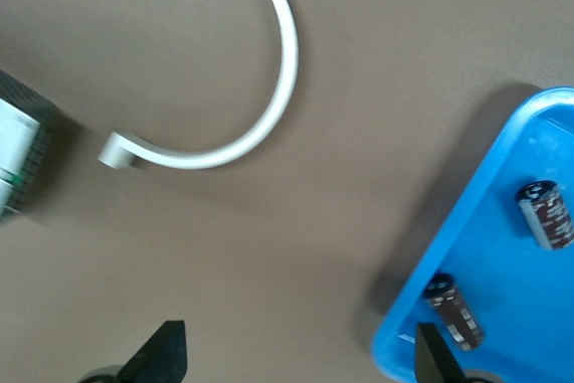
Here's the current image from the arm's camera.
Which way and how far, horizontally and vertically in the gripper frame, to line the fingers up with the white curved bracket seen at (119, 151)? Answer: left: 13.7 centimeters, up: 8.4 centimeters
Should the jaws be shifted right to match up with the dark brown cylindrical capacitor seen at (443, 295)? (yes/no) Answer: yes
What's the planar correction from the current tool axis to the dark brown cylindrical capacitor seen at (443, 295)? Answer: right: 10.5 centimeters, down: 2.9 centimeters
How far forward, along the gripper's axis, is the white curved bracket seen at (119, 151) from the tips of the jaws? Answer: 12.1 centimeters
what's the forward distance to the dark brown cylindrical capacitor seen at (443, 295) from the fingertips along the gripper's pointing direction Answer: 14.4 centimeters
